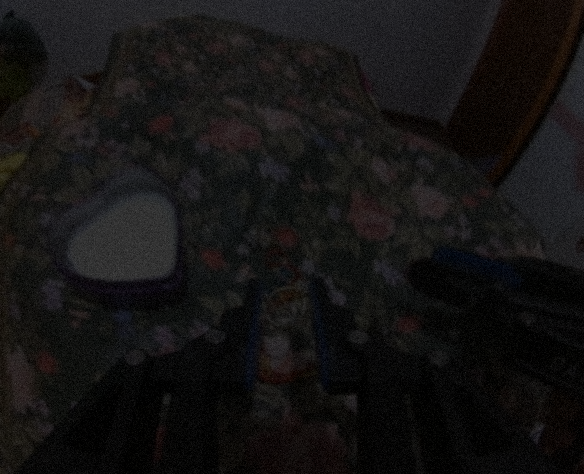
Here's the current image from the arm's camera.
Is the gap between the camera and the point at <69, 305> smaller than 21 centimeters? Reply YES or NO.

YES.

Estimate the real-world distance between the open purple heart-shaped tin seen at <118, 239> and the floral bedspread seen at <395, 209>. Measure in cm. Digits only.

23.3

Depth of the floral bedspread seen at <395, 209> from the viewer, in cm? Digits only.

24.2

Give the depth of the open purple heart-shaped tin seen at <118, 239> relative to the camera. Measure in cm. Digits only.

14.2

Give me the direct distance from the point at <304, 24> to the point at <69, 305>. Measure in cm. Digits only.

156.0

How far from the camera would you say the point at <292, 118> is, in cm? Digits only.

28.8

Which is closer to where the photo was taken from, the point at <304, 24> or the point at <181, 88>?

point at <181, 88>

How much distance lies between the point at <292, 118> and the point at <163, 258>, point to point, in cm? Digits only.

22.6

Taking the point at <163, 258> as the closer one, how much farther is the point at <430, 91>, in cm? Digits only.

150.2

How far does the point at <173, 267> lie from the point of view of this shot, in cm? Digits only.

13.4

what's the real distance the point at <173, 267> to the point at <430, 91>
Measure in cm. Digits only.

220.4

